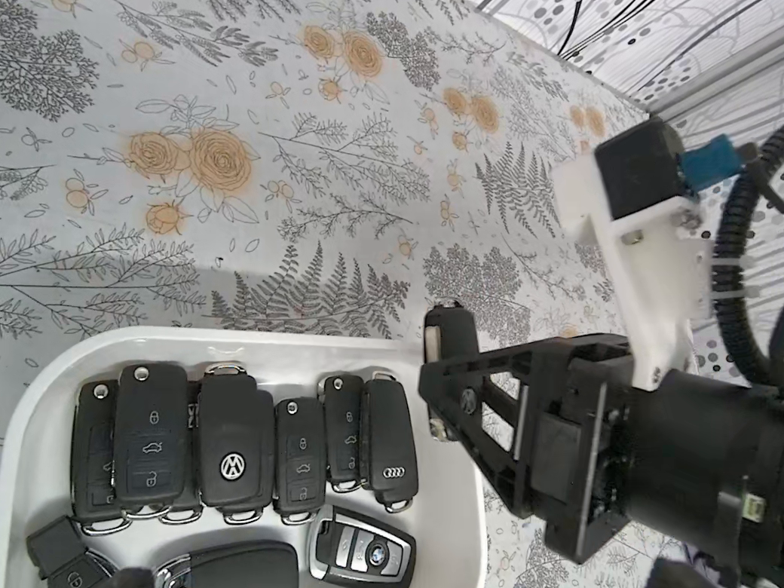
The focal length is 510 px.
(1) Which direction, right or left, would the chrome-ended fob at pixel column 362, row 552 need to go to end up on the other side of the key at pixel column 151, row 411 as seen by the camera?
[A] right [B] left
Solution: B
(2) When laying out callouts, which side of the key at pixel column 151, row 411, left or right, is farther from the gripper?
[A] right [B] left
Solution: B
